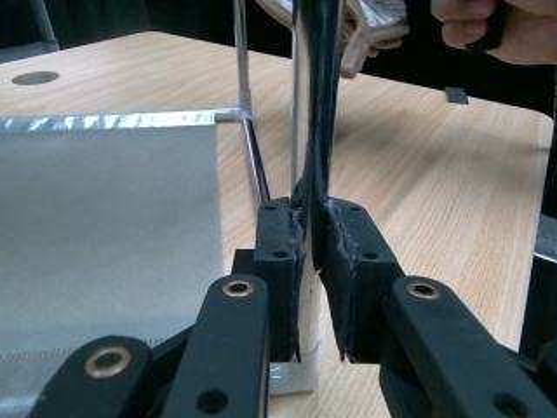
[request] Could you figure out which of the upright chrome corner post at (x=303, y=105) and the point at (x=134, y=284) is farther away?
[reply] point at (x=134, y=284)
